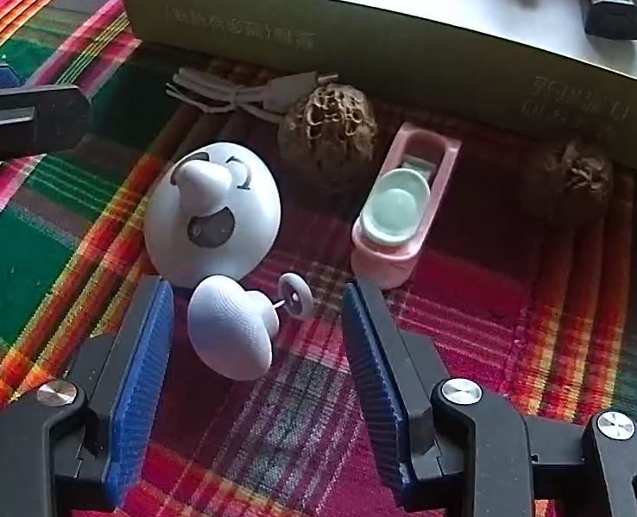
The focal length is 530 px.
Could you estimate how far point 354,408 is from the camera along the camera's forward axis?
128mm

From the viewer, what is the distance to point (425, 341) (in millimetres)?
101

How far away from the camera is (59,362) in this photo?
0.133 meters

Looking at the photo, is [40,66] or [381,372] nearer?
[381,372]

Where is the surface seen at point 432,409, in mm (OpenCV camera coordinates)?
(18, 25, 82)

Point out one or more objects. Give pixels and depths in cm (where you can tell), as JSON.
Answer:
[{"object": "coiled white cable", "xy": [288, 94]}, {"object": "mint-green disc", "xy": [401, 214], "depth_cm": 12.9}, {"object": "shallow green cardboard box", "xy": [343, 28], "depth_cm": 15.4}]

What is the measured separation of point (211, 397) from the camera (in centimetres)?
13.0

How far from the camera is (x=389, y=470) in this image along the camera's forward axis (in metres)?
0.081

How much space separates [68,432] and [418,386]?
0.057 m

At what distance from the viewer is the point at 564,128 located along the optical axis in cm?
15.4

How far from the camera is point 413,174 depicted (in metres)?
0.134

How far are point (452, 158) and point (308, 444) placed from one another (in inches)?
3.22

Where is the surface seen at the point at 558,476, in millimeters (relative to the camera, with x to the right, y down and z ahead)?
(39, 36, 75)

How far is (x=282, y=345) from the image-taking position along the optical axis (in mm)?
136

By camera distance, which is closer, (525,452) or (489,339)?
(525,452)

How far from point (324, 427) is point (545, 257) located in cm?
7.8

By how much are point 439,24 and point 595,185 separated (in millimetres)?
64

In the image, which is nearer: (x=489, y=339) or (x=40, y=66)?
(x=489, y=339)
